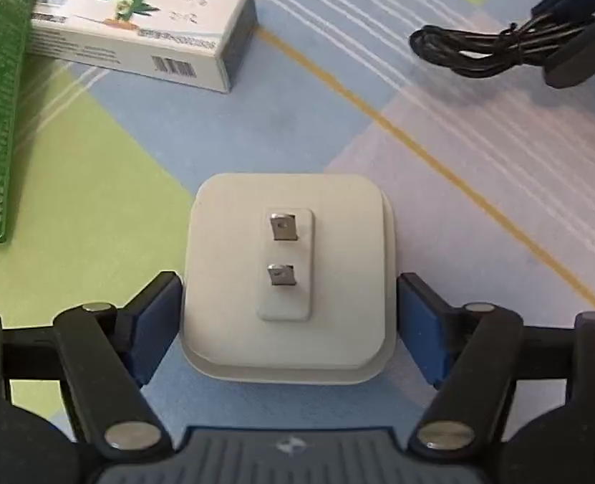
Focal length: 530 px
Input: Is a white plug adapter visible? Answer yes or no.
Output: Yes.
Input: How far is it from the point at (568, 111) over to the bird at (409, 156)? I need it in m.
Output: I can't answer that: there isn't a bird in the photo.
